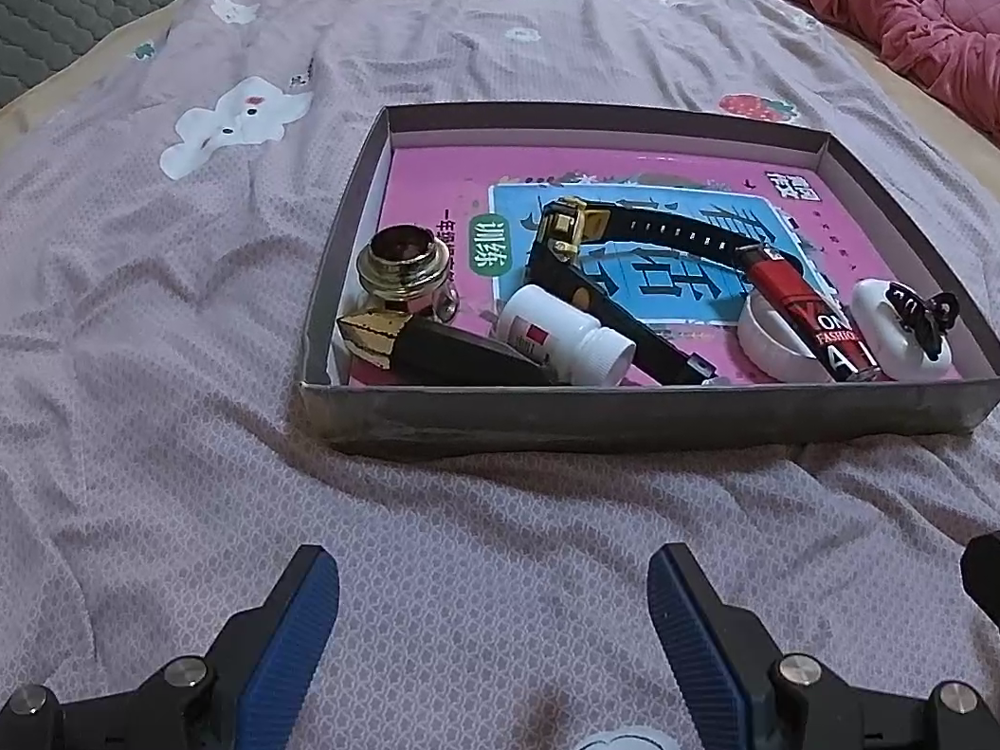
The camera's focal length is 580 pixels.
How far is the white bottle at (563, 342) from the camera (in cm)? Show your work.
Real size ~ 2.4 cm
Edge pixels: (548, 369), (582, 312)
Size in the image = sqrt((582 - 548)**2 + (369 - 312)**2) = 66 px
Distance = focal length * real size / size in the image = 580 * 2.4 / 66 = 21.1 cm
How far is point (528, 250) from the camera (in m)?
0.267
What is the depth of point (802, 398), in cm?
18.2
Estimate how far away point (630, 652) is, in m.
0.163
